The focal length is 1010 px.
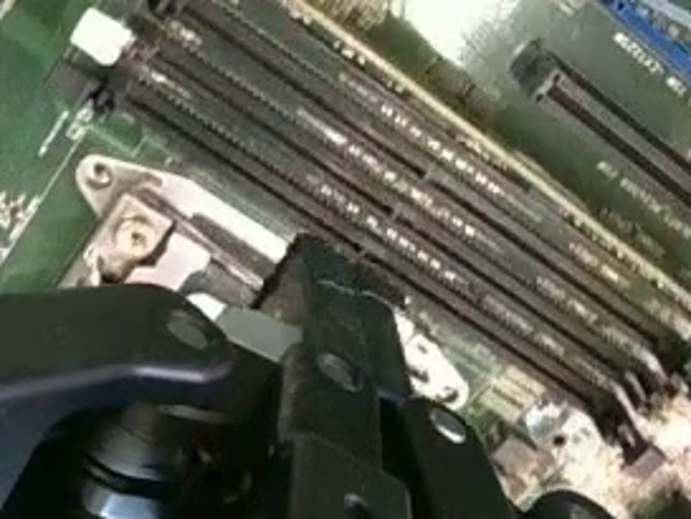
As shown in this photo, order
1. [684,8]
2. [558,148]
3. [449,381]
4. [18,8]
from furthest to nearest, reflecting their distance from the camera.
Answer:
1. [449,381]
2. [558,148]
3. [18,8]
4. [684,8]

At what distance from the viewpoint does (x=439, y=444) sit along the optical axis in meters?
0.119

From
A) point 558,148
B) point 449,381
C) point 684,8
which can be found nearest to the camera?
point 684,8

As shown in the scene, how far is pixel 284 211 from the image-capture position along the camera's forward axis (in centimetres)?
20.9

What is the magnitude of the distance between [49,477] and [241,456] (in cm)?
2.1

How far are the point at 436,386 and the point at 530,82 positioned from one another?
2.84 inches

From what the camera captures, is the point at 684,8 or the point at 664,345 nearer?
the point at 684,8

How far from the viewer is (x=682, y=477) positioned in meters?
0.254

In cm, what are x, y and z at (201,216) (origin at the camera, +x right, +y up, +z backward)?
(-3.0, 0.9, -20.8)

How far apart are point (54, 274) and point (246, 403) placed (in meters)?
0.113

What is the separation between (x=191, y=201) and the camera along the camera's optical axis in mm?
207

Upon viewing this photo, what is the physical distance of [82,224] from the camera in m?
0.209

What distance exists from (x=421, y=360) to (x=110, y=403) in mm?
137

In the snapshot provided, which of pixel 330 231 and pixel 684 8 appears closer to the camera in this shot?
pixel 684 8

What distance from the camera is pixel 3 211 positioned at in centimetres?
20.6

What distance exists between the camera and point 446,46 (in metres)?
0.200

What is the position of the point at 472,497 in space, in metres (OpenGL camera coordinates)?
(0.014, -0.026, -0.111)

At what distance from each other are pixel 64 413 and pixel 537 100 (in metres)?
0.128

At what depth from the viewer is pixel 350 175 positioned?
0.206 metres

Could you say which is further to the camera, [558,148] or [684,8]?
[558,148]

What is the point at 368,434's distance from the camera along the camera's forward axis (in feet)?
0.363

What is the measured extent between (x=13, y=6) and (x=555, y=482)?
0.544 ft

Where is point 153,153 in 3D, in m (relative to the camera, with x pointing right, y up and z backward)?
(-0.039, 0.021, -0.204)
